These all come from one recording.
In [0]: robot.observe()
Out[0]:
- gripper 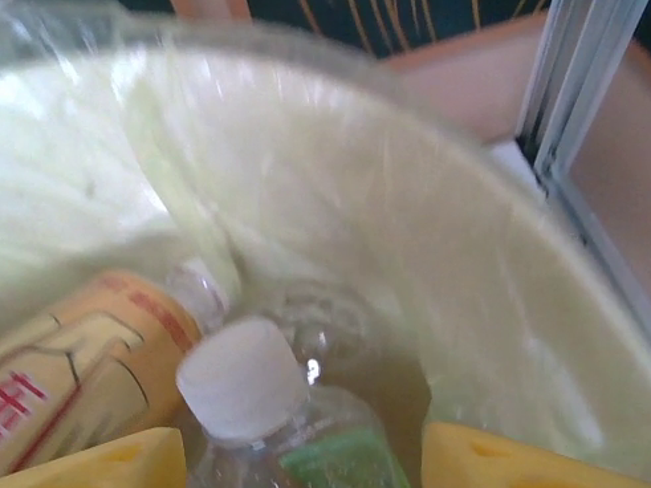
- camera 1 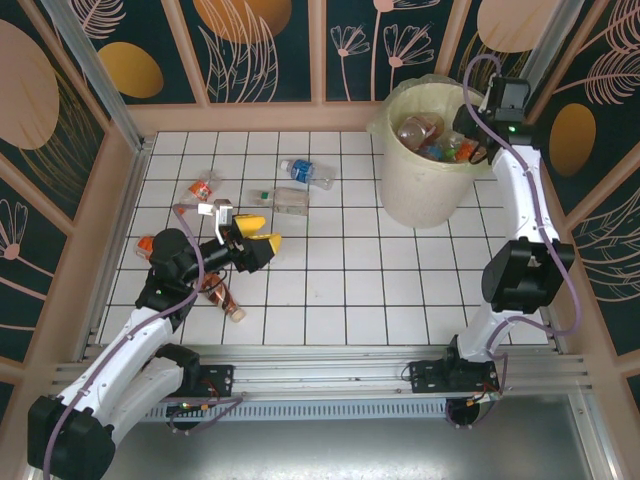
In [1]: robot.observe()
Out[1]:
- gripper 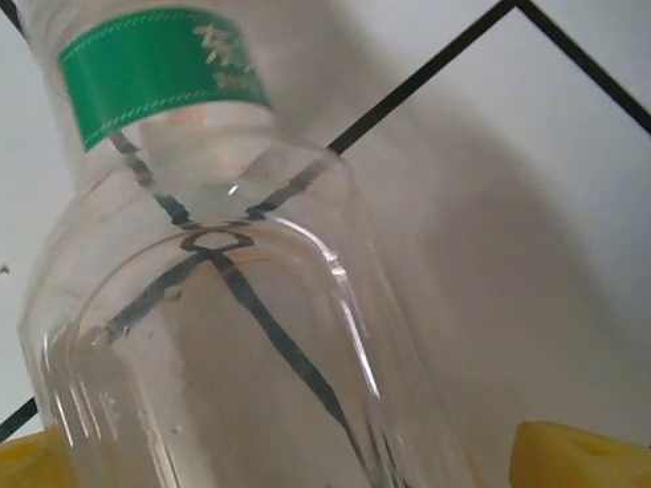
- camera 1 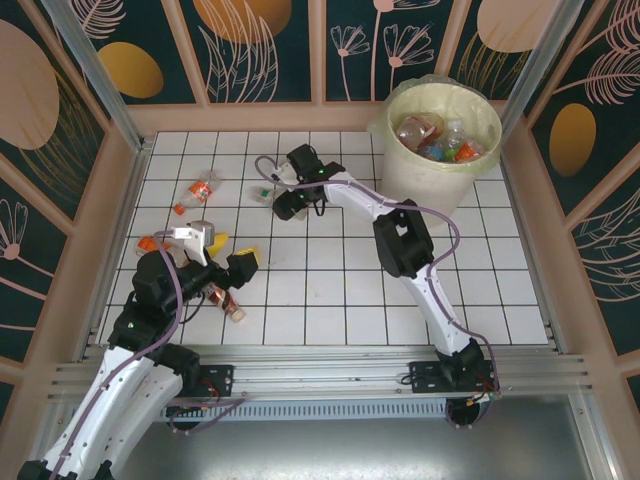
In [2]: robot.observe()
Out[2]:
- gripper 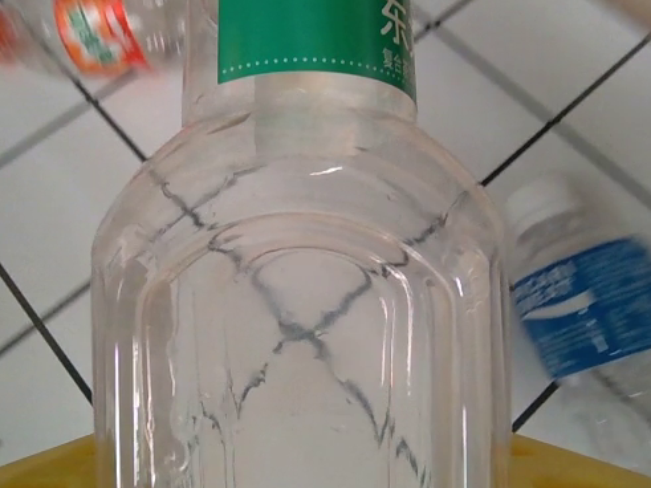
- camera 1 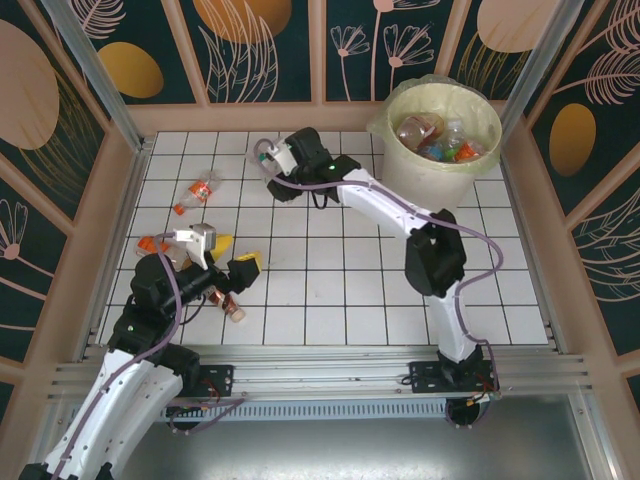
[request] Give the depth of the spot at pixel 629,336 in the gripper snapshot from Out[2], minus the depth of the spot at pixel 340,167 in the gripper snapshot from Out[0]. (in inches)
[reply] 3.1 in
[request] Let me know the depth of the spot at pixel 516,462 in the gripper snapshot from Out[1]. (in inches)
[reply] 3.6 in
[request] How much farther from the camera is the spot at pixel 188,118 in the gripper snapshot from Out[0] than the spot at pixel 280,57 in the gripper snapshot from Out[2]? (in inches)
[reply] 2.6 in
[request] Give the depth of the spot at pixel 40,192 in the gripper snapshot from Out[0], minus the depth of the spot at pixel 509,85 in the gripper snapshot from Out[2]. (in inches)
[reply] -6.1 in
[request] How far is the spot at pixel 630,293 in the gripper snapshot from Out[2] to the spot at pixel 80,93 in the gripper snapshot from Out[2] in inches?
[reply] 12.4 in
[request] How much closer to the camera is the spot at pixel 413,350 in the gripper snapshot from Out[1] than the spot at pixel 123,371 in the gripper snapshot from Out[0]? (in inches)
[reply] 1.4 in
